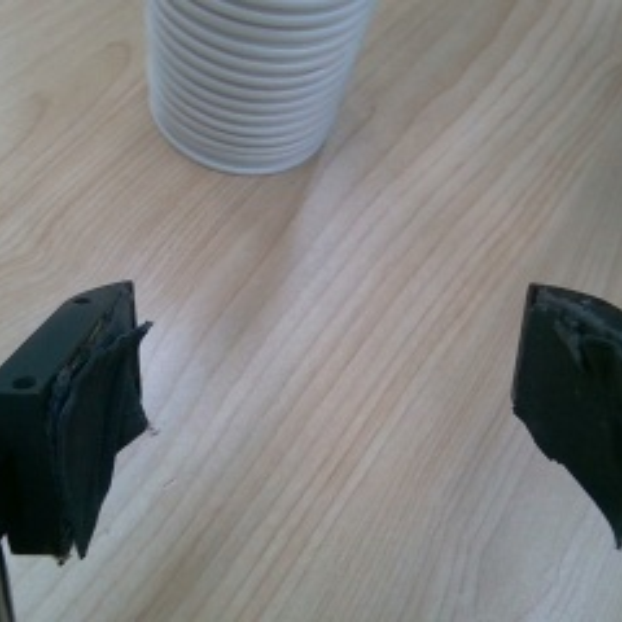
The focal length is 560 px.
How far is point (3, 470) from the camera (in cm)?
6.8
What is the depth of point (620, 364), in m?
0.070
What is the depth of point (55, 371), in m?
0.072
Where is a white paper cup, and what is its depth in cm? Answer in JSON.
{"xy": [250, 58], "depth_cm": 16.1}
